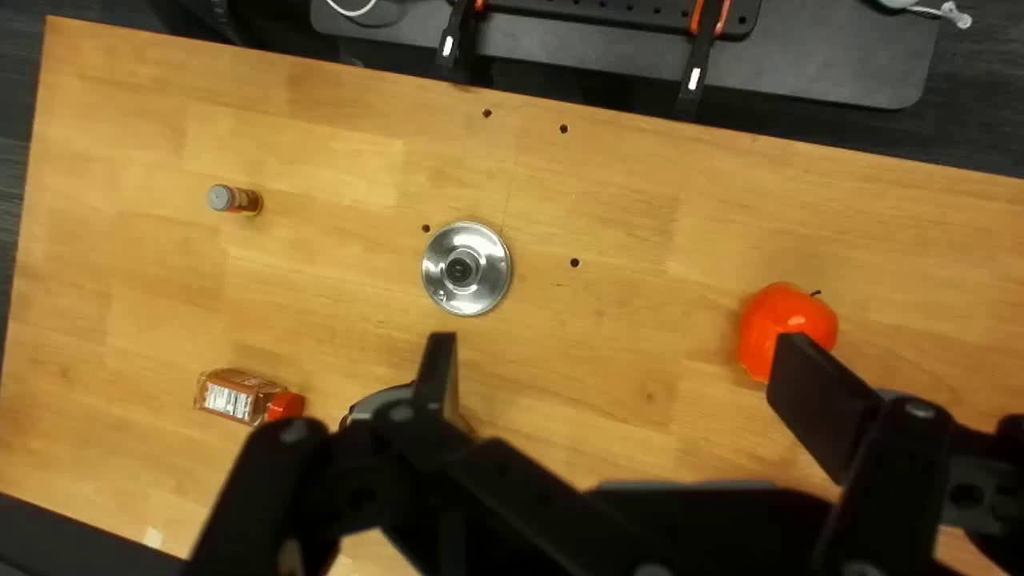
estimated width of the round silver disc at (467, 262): 93 mm
